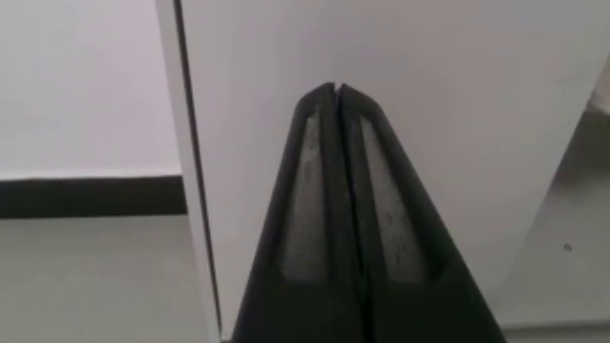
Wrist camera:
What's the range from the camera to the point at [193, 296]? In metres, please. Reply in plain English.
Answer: The point at [193, 296] sits about 0.65 meters away.
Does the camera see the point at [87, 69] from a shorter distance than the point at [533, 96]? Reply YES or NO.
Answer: NO
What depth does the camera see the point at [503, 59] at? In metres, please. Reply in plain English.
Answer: Approximately 0.29 meters.
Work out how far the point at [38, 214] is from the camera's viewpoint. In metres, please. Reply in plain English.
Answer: The point at [38, 214] sits about 0.69 meters away.
